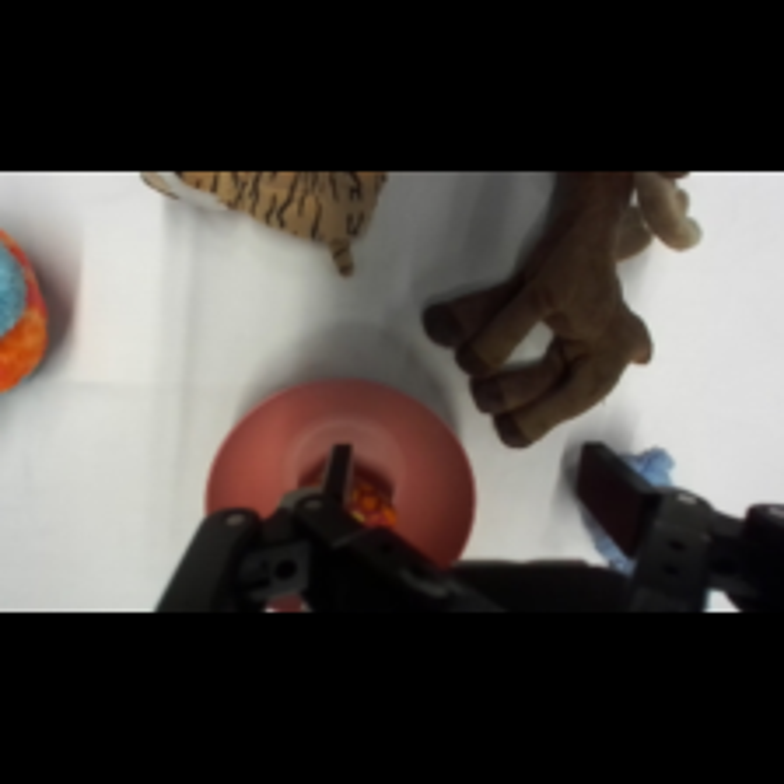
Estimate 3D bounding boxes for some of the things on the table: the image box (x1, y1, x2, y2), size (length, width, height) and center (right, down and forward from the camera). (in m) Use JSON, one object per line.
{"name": "brown moose plush toy", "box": [424, 172, 700, 448], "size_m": [0.173, 0.124, 0.067], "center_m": [0.117, -0.057, 0.288]}

